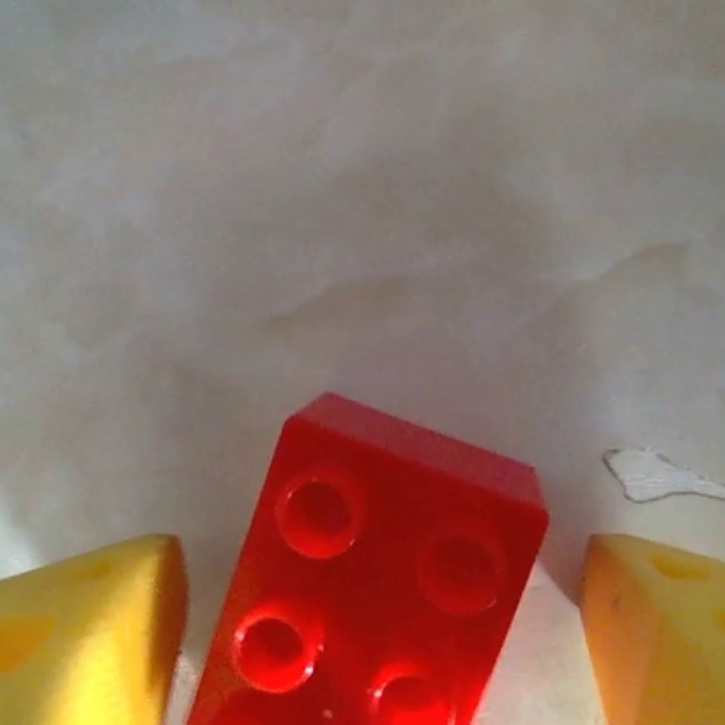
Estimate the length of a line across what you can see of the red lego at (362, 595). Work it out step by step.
Real size ≈ 3.1 cm
Edges: (243, 553), (501, 644)
Apparent size = √((501 − 243)² + (644 − 553)²) = 274 px
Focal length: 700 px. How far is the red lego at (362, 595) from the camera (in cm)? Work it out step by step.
Depth = focal length × real size ÷ apparent size = 700 × 3.1 ÷ 274 = 7.9 cm
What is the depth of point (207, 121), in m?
0.099
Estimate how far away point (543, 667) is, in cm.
9.4
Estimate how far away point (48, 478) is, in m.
0.104
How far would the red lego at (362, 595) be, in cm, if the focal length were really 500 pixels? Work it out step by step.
Depth = focal length × real size ÷ apparent size = 500 × 3.1 ÷ 274 = 5.7 cm
